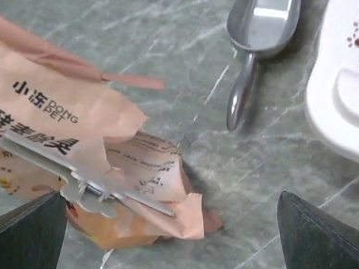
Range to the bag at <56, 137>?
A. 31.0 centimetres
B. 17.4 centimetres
A. 31.0 centimetres
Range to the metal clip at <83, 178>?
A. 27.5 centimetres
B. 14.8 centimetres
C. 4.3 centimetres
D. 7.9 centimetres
A. 27.5 centimetres
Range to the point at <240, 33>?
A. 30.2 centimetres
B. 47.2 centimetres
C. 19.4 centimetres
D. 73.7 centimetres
B. 47.2 centimetres
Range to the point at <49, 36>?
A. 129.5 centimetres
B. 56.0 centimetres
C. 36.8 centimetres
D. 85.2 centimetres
B. 56.0 centimetres
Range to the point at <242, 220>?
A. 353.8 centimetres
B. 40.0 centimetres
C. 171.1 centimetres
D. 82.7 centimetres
B. 40.0 centimetres
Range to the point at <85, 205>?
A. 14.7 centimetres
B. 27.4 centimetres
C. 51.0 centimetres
B. 27.4 centimetres
